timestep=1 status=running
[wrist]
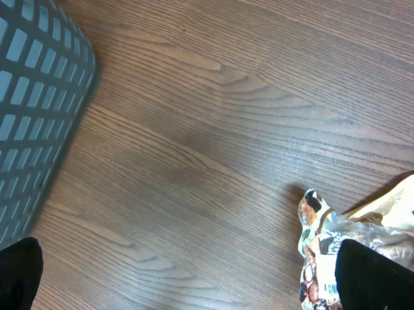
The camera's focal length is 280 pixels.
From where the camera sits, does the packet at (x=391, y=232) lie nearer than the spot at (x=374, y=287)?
Nope.
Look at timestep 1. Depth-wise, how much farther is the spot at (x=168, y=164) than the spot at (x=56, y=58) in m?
0.116 meters.
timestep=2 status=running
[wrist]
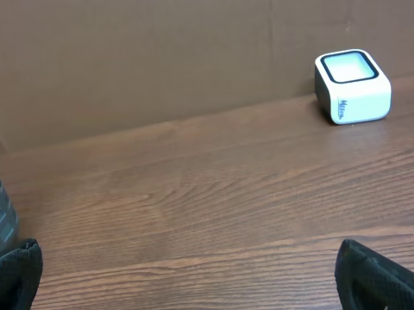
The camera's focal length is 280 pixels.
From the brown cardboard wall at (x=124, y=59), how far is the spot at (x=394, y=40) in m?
0.530 meters.
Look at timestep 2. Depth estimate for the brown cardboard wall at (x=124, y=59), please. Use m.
0.552 meters.
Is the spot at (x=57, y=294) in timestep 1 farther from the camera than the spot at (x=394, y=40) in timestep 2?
Nope.
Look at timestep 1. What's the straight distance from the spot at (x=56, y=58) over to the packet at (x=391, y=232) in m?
0.451 meters.
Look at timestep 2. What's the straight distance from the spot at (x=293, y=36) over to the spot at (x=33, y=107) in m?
0.565 meters.
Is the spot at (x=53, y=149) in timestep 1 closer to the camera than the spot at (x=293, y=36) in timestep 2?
Yep.
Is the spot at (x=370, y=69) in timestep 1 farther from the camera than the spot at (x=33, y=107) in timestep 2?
Nope.
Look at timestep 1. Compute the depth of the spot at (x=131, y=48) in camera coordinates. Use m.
0.397 meters.
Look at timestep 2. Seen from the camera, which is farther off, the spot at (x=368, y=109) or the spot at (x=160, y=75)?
The spot at (x=160, y=75).
